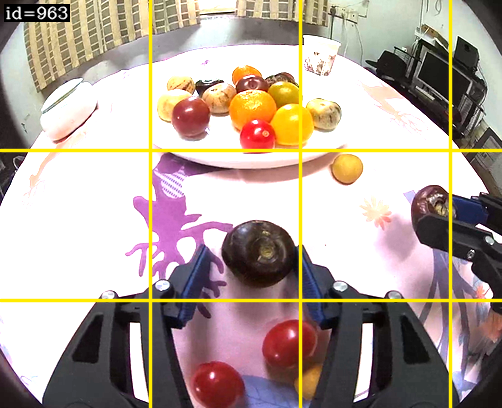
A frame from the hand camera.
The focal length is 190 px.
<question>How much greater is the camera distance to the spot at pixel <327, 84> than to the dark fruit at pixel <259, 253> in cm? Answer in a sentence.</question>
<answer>The gap is 12.1 centimetres.</answer>
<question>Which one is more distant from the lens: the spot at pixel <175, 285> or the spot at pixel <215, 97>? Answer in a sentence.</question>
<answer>The spot at pixel <215, 97> sits farther back.</answer>
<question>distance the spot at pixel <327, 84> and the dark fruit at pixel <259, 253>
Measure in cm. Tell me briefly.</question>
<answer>Roughly 25.7 centimetres.</answer>
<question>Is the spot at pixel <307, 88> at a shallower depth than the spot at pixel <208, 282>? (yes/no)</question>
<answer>No</answer>
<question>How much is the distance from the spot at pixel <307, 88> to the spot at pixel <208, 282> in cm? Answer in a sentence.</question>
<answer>I'd say 28.3 centimetres.</answer>
